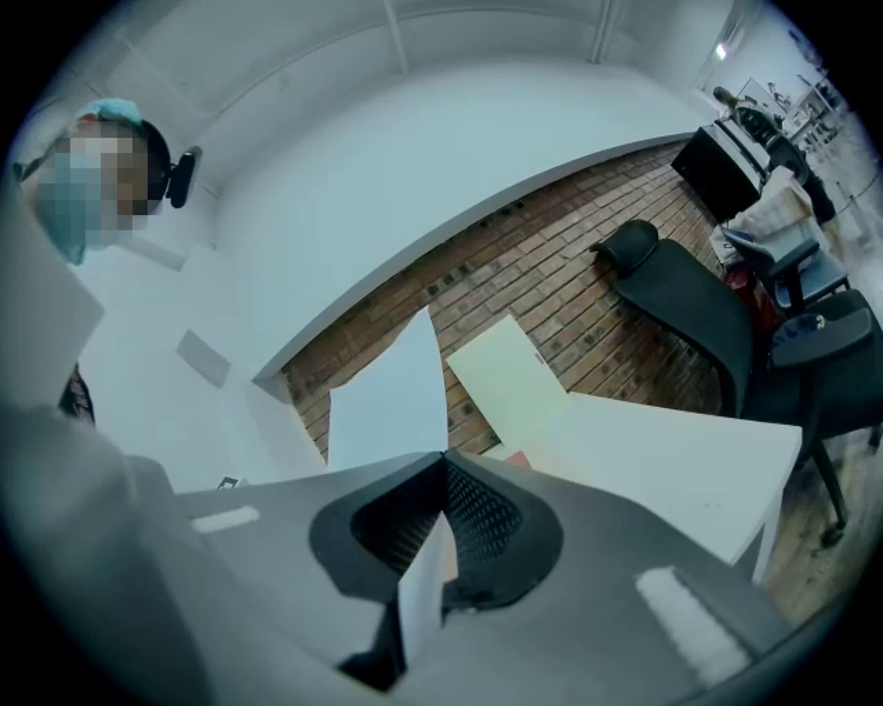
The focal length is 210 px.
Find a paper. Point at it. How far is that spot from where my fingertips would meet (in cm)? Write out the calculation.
Where the fingertips would meet: pixel (431, 447), depth ≈ 10.7 cm
Paper: pixel (507, 378), depth ≈ 58.5 cm
Forward = object depth − fingertip depth = 58.5 − 10.7 = 47.8 cm
Right of the fingertips ≈ 18.9 cm
Down from the fingertips ≈ 3.1 cm
Total distance = √(forward² + right² + down²) = √(47.8² + 18.9² + 3.1²) = 51.5 cm
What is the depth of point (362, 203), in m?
0.638
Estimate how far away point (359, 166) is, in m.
0.669
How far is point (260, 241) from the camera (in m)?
0.680
